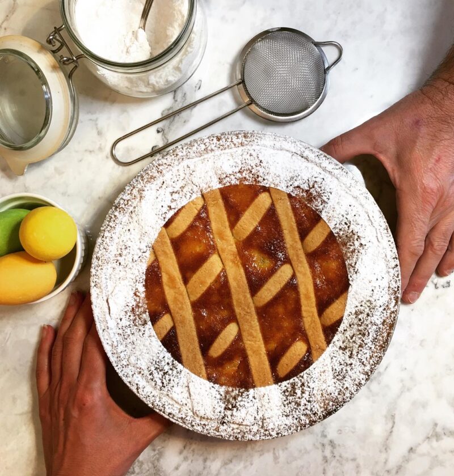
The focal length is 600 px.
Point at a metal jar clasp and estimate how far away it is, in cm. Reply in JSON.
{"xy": [59, 46], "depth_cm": 56.1}
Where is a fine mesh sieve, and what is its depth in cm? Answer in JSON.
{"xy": [267, 82], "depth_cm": 60.2}
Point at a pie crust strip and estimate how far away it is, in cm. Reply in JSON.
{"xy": [238, 290], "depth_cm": 54.5}
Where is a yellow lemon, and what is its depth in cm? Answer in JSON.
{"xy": [47, 233], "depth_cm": 51.9}
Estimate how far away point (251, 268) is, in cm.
54.6
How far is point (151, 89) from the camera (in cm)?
57.1
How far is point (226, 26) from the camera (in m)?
0.612
